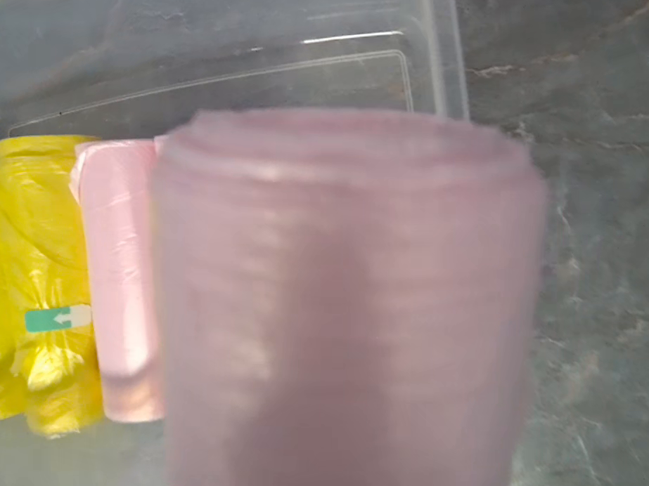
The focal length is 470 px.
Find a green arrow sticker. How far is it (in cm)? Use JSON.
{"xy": [74, 315], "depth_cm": 22.4}
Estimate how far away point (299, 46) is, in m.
0.226
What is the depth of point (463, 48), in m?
0.206
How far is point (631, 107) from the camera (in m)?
0.190
